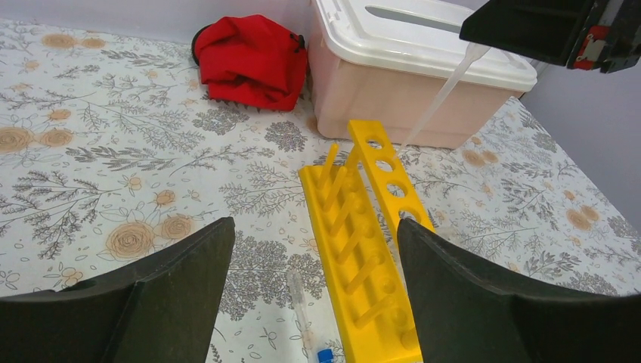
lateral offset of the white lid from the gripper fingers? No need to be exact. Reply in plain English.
0.11 m right, approximately.
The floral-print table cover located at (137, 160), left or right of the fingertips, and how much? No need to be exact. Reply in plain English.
Maybe 0.21 m left.
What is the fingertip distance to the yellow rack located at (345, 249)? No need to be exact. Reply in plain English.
My estimate: 0.17 m.
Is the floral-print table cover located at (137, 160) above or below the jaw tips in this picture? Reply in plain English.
The floral-print table cover located at (137, 160) appears above the jaw tips in the picture.
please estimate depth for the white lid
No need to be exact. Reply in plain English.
I'd estimate 0.38 m.
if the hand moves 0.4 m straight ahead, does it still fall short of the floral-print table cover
No.
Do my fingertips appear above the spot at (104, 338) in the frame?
Yes.
